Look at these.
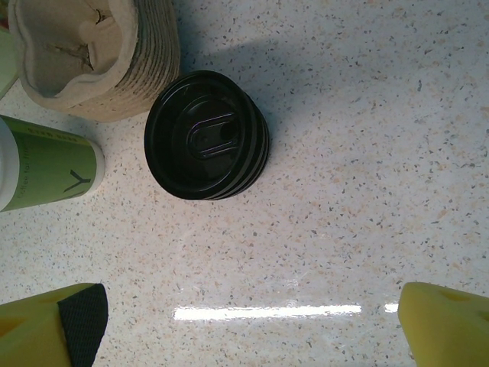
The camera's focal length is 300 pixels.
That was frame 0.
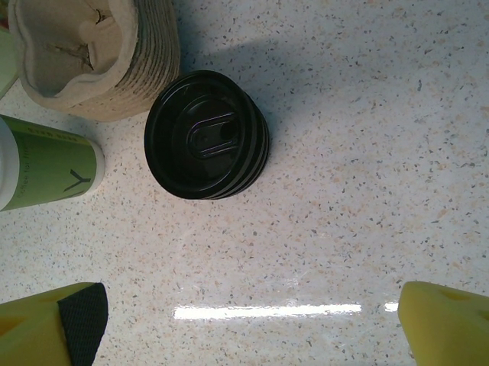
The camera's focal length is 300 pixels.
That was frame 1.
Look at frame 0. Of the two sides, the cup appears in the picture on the left.
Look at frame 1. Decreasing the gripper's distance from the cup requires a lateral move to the left.
